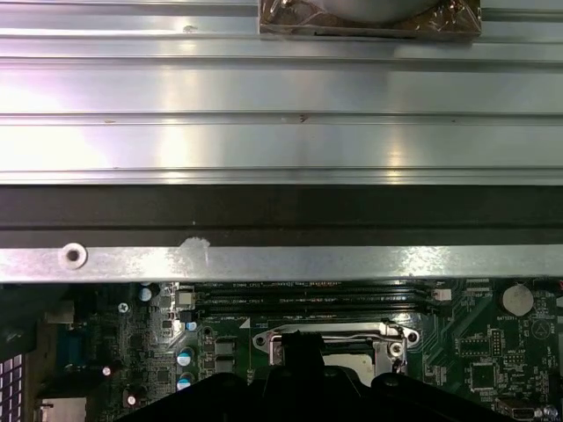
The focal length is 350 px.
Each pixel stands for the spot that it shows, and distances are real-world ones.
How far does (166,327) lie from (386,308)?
0.136 meters

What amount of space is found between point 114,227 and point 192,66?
21.6 centimetres

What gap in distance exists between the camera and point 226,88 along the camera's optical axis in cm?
25.1

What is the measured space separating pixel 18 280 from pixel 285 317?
0.546 ft

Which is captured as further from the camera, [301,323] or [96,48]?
[96,48]

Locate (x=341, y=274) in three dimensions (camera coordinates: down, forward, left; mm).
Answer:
(12, 68, -12)

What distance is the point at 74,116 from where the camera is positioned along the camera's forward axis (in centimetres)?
24.1

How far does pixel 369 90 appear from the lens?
25.7cm

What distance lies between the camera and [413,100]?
25.8 cm

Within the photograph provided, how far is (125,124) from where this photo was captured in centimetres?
24.6

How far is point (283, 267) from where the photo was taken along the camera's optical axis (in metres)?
0.068

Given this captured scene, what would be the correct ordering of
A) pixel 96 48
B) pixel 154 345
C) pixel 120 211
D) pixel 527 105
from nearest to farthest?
pixel 120 211
pixel 154 345
pixel 96 48
pixel 527 105

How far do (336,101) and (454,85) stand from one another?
91 mm

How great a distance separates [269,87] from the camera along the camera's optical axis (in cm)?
25.4

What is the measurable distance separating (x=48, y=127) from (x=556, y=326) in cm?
36.4

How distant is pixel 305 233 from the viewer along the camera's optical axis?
0.223ft

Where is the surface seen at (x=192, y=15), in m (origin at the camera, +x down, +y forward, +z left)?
(-0.145, 0.251, 0.065)

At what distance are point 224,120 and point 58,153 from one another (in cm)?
11.6

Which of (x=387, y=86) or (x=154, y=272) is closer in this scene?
(x=154, y=272)

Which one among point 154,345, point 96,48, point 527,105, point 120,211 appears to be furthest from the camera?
point 527,105

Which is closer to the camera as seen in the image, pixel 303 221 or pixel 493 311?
pixel 303 221

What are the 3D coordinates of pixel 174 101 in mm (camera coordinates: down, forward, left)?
(-82, 249, 77)

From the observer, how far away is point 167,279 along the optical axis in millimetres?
67
